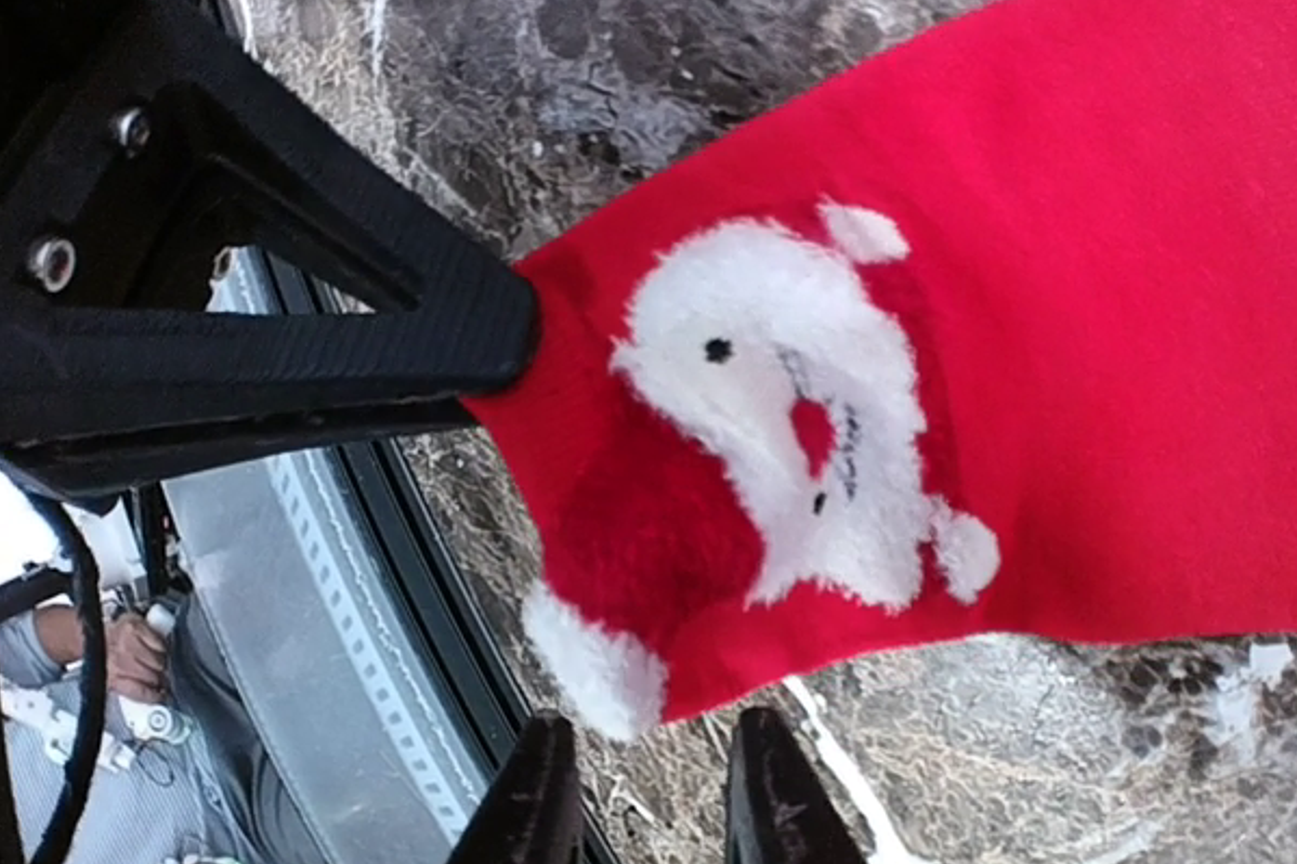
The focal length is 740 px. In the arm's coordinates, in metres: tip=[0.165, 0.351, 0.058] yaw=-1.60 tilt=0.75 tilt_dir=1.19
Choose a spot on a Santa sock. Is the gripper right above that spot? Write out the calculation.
Santa sock: at (977, 345)
Where the gripper would land: (800, 643)
Offset right in the image ~ 0.015 m
Offset up in the image ~ 0.042 m
Image right, in the arm's axes = (cos(yaw), sin(yaw)) = (cos(-1.60), sin(-1.60)) = (-0.029, -1.000)
Image up, in the arm's axes = (-sin(yaw), cos(yaw)) = (1.000, -0.029)
Move = offset right * image right + offset up * image up = 0.015 * (-0.029, -1.000) + 0.042 * (1.000, -0.029) = (0.042, -0.016) m
Goal = tip + move = (0.165, 0.351) + (0.042, -0.016) = (0.207, 0.335) m
Length of the move = sqrt(0.042**2 + (-0.016)**2) = 0.045 m
Lined up (within 0.02 m)? 0.045 >= 0.02, so no
